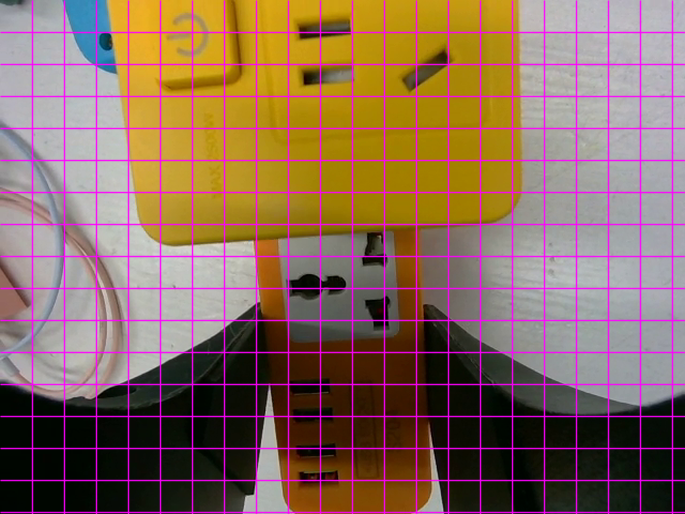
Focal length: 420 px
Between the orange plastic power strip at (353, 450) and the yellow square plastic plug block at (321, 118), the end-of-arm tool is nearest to the orange plastic power strip.
